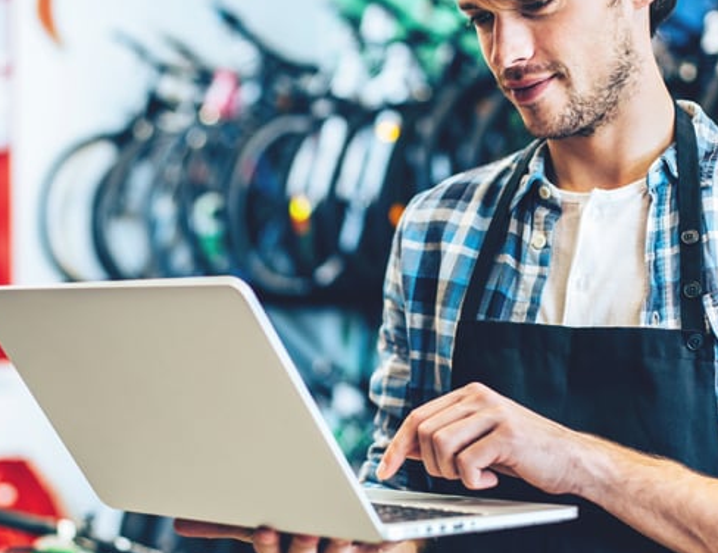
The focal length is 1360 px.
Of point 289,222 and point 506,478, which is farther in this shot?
point 289,222

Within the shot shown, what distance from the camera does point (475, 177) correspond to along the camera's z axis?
1914 mm

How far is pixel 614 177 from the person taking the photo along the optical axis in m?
1.73

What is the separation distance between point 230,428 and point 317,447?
128 millimetres

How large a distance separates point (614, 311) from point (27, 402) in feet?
12.0

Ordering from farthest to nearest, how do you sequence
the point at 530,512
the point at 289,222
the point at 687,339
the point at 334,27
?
the point at 334,27
the point at 289,222
the point at 687,339
the point at 530,512

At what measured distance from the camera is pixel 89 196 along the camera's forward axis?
5532 millimetres

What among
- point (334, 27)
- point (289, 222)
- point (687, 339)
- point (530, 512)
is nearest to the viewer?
point (530, 512)

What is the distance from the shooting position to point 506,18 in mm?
1669

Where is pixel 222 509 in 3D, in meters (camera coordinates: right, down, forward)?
(-0.14, 0.25, 1.44)

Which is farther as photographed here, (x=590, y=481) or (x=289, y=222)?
(x=289, y=222)

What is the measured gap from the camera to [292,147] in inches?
199

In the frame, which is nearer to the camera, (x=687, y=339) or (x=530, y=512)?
(x=530, y=512)

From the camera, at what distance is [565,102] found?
1.66 meters

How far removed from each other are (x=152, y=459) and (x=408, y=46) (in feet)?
12.0

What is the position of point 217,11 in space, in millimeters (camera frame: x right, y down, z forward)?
(-574, -1074, 5509)

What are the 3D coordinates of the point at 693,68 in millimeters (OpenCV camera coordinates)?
(928, -578, 3748)

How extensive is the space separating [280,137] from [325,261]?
56cm

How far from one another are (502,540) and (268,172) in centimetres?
373

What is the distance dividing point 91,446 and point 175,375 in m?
0.28

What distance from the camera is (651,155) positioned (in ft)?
5.64

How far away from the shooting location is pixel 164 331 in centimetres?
130

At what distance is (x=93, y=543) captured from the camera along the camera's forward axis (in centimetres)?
309
